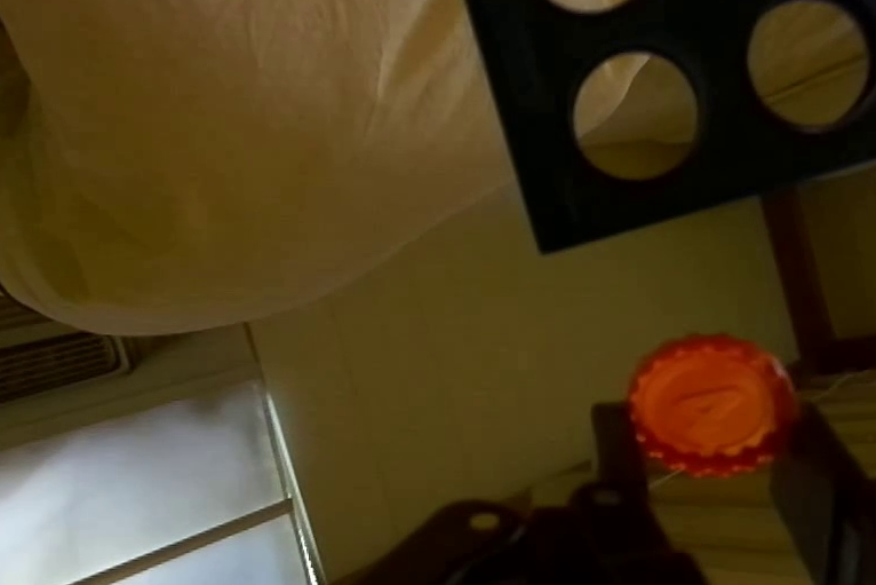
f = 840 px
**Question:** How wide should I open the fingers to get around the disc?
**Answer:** 3.2 cm

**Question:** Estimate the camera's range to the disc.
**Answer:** 15.8 cm

